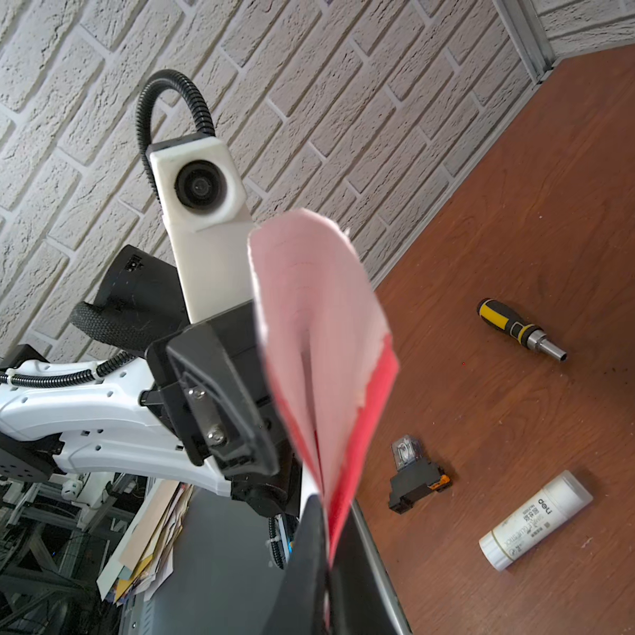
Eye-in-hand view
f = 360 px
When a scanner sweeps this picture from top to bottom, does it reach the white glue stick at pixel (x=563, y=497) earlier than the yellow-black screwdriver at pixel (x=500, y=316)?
No.

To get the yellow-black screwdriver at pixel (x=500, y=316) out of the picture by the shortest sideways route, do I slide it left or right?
Right.

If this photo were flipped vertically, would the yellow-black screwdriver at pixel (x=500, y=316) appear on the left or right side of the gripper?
Right.

